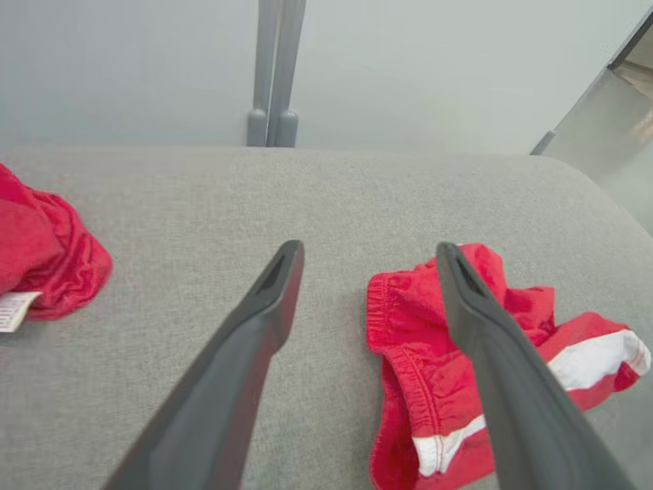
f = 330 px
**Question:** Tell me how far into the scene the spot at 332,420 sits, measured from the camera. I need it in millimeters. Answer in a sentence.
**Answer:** The spot at 332,420 sits 245 mm from the camera.

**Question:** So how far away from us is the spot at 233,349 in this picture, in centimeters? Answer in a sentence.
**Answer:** From the lens, the spot at 233,349 is about 7.1 cm away.

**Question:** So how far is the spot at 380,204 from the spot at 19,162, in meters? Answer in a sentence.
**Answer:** distance from the spot at 380,204 to the spot at 19,162 is roughly 0.377 m

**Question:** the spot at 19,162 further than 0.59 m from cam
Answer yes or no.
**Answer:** no

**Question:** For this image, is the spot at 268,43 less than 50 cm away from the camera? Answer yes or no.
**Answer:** no

